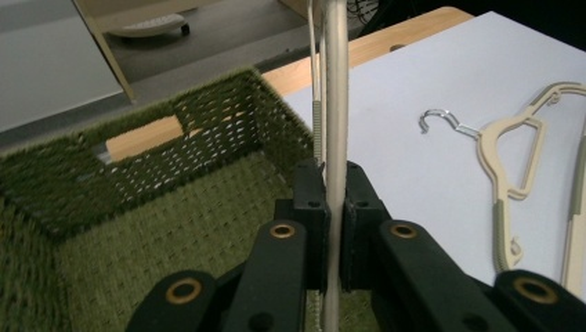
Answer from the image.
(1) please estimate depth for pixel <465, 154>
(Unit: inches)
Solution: 15.5
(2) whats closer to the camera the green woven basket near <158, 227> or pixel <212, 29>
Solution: green woven basket near <158, 227>
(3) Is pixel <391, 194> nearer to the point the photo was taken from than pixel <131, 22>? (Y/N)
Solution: Y
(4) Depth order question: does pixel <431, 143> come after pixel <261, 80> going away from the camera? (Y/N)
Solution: Y
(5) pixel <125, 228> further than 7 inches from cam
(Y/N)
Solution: Y
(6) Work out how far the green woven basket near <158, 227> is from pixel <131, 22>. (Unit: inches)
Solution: 47.5
